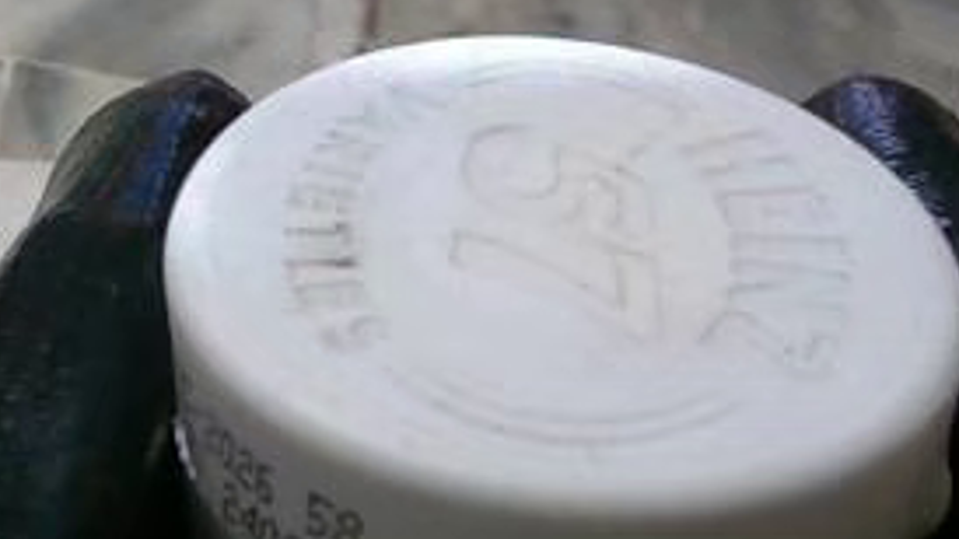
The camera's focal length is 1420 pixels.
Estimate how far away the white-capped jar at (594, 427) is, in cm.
6.2
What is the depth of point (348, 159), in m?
0.070
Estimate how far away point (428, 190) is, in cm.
6.8
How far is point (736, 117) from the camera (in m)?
0.075
